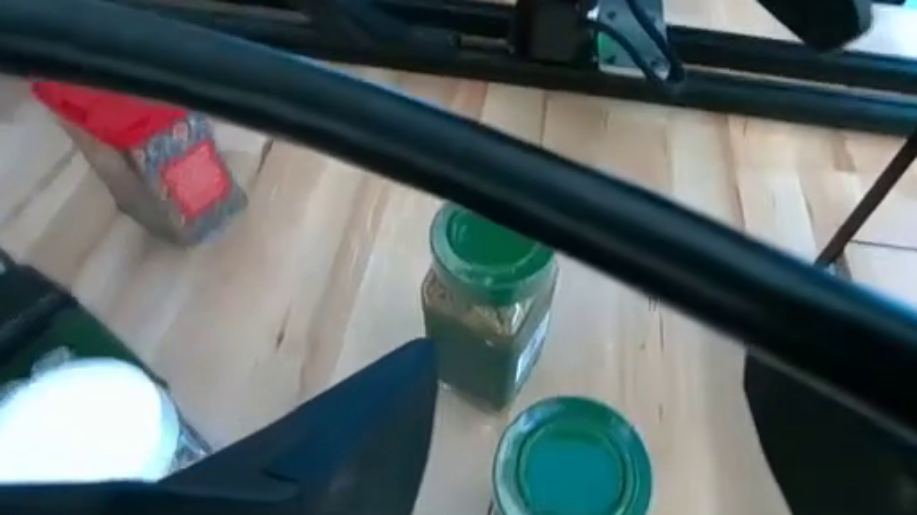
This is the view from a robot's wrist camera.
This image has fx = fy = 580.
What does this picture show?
It shows a close view, past a black bar and dark gripper parts, of several spice-style containers with green, red and white tops on a light wooden surface.
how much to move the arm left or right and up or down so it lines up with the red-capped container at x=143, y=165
0.193 m left, 0.005 m up
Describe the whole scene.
Two green-lidded jars stand on a light wood-grain surface, with a red-topped container at the upper left and a bright white round top at the lower left. A thick black bar crosses the view diagonally, and dark gripper fingers reach in from the bottom and right. More black bars and some cables run along the top.
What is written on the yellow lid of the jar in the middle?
The lid is green, with no visible writing.
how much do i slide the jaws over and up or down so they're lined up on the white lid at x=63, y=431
0.137 m left, 0.039 m down
